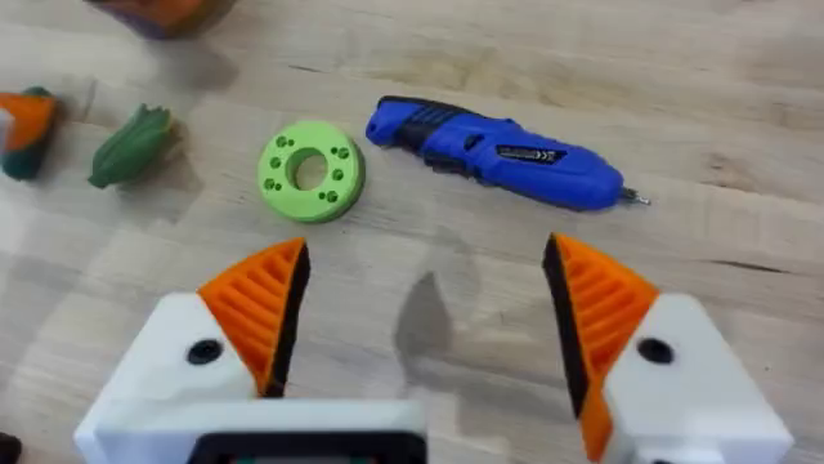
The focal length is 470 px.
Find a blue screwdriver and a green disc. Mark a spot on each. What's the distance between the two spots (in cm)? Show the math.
Blue screwdriver: pixel (477, 146), depth ~ 36.3 cm
Green disc: pixel (307, 139), depth ~ 40.5 cm
Difference in the image plane ~ 14.1 cm
Depth difference = 40.5 - 36.3 = 4.2 cm
Distance = sqrt(difference in the image plane**2 + depth difference**2) = sqrt(14.1**2 + 4.2**2) = 14.7 cm
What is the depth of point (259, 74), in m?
0.45
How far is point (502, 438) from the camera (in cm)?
36.0
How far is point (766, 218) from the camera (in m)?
0.36
